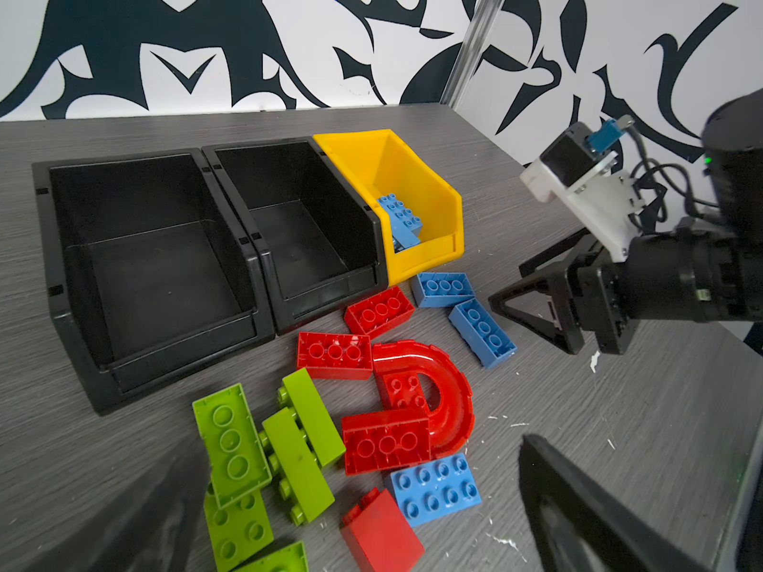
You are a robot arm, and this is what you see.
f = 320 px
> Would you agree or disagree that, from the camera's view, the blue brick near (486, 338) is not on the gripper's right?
disagree
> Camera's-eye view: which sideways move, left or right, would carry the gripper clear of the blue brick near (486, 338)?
left
